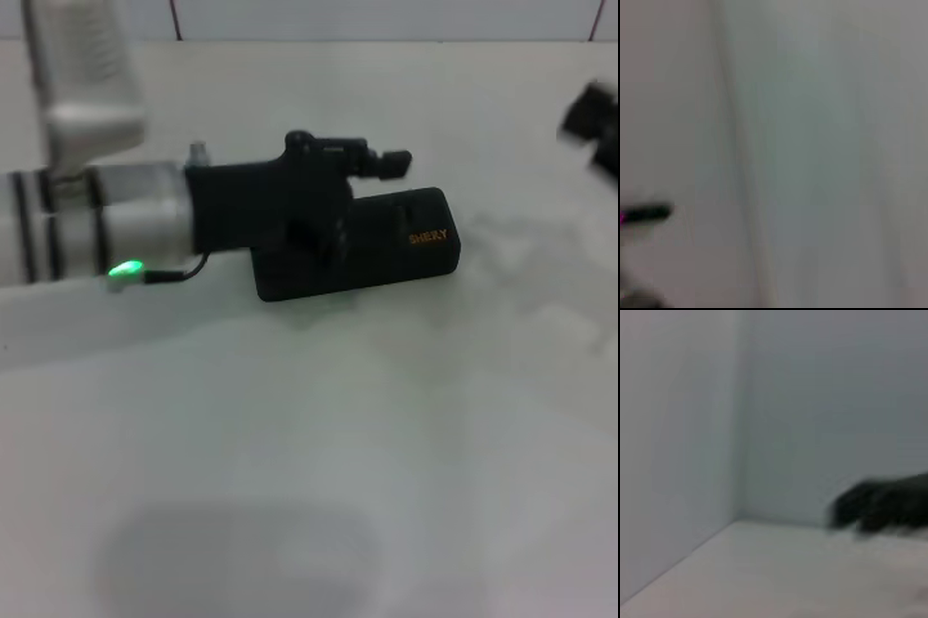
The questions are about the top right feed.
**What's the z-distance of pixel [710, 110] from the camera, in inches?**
approximately 35in

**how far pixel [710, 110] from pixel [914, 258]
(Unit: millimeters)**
approximately 562mm

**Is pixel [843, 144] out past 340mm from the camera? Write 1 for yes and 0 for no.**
1

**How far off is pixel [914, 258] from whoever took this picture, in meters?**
approximately 0.48m

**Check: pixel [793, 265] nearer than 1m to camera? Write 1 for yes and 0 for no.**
1

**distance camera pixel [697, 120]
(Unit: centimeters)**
approximately 86cm

